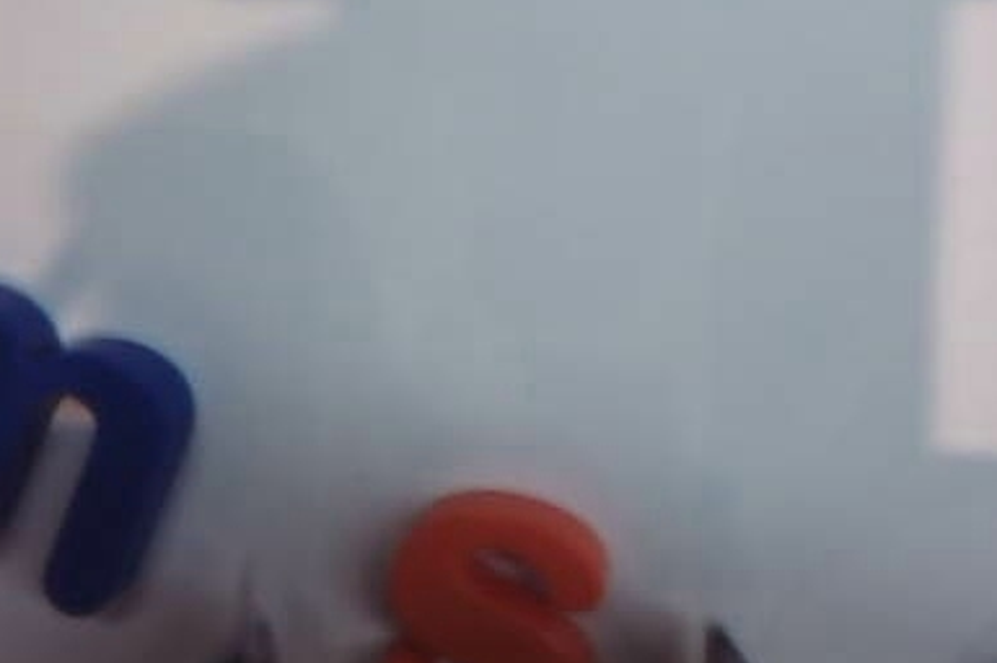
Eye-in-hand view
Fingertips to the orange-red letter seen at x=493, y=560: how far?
1.0 cm
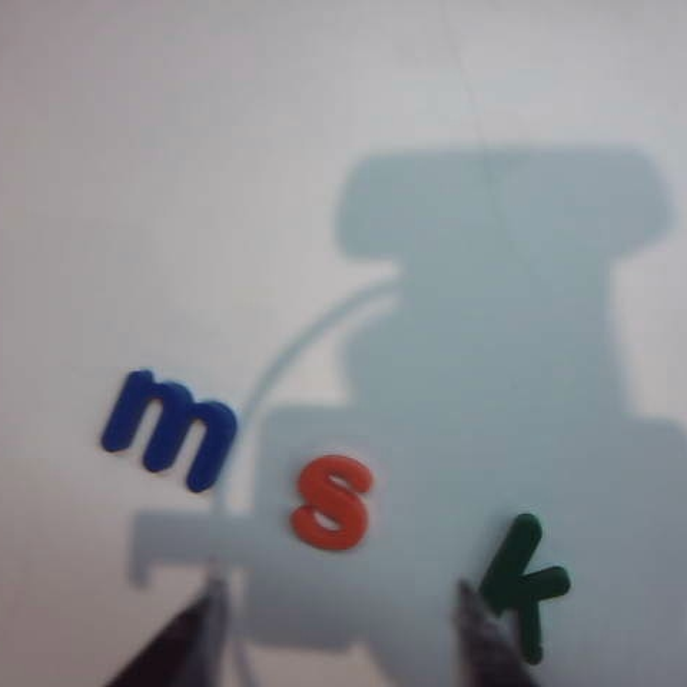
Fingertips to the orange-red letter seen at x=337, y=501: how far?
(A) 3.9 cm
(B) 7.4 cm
(B) 7.4 cm
